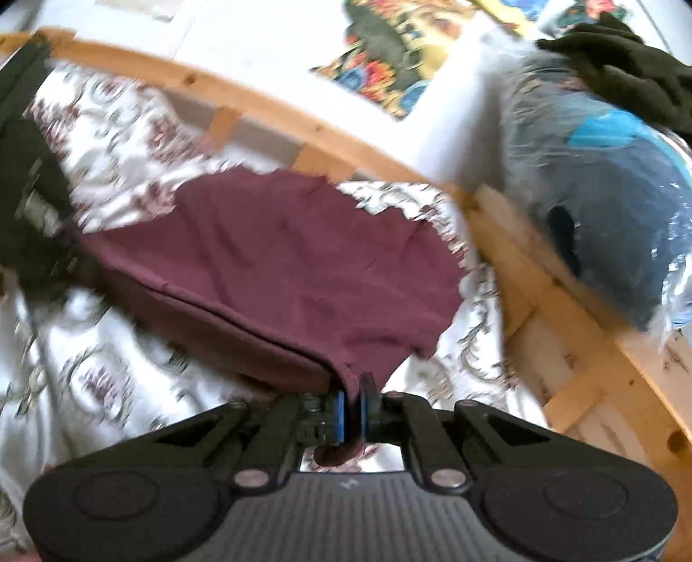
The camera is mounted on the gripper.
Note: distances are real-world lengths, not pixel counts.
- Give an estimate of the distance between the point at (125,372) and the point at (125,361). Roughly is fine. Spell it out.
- Ten millimetres
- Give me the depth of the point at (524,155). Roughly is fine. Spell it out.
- Four hundred ninety-three millimetres
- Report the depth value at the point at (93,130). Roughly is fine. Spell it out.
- Four hundred seven millimetres
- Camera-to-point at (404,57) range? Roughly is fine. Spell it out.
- Six hundred thirteen millimetres
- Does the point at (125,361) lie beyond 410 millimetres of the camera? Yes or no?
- No
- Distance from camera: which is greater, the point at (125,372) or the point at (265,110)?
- The point at (265,110)
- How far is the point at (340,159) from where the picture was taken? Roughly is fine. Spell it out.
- Six hundred fifty-one millimetres
